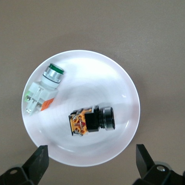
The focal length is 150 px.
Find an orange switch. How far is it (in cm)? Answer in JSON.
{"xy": [91, 121], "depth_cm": 22.0}
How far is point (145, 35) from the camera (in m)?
0.229
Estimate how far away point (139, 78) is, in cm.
23.9
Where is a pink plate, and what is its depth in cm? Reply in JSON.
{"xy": [105, 77], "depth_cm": 23.5}
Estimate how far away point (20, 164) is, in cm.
26.7
